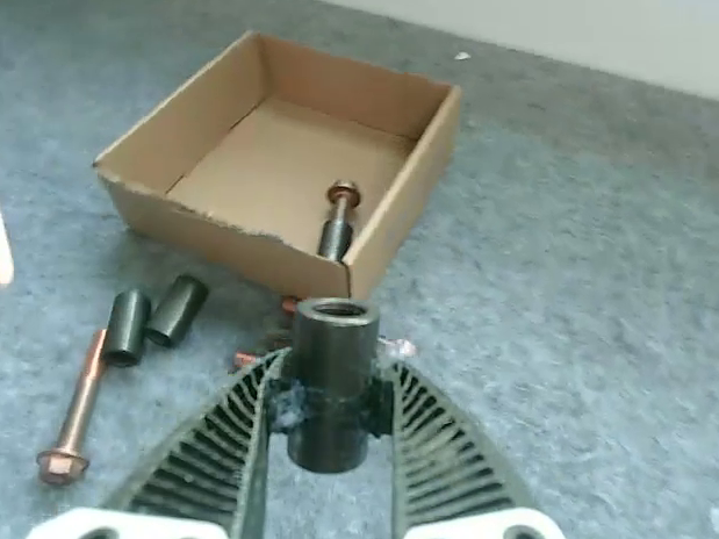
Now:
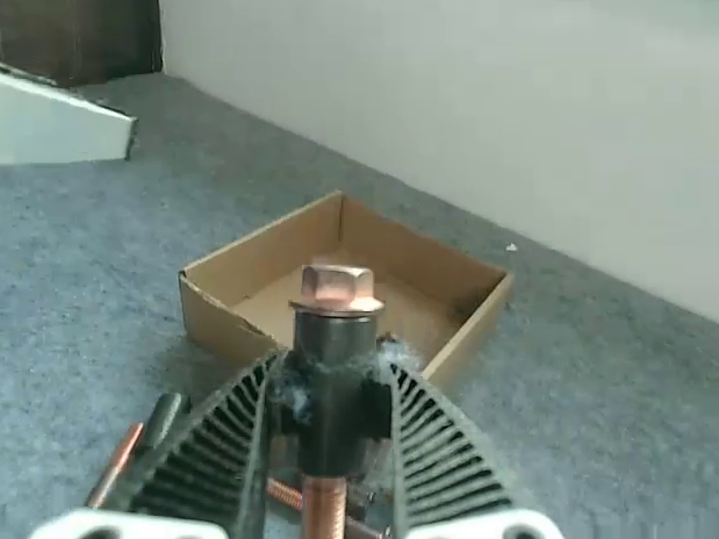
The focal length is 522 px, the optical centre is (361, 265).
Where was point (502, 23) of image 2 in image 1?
out of view
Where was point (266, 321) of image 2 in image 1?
[212, 196]
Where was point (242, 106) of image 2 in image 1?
out of view
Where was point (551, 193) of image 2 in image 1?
out of view
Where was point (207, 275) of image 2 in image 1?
[123, 161]
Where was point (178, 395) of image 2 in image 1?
[134, 292]
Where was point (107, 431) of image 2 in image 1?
[73, 341]
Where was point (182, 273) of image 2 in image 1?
[96, 165]
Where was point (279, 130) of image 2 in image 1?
out of view
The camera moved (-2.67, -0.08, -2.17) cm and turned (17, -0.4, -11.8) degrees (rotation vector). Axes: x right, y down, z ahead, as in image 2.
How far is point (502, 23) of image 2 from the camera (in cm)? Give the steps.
In image 1: out of view, so can't triangulate
Depth by eye ≈ 42.5 cm
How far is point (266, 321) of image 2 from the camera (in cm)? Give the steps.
In image 1: (212, 196)
Lens distortion: small
With the camera's turn undone = (212, 196) rotated by (-17, 0.4, 11.8) degrees = (218, 322)
Disparity in x = 218 − 266 = -48 px
Pixels from centre = 218 − 361 = -143 px
Depth = (focal length × move right − pixels from centre × move ahead) / disparity = (522 × (-2.67) − (-143) × (-2.17)) / (-48) = (-1393.74 − 310.31) / (-48) = -1704.05 / (-48) = 35.5 cm
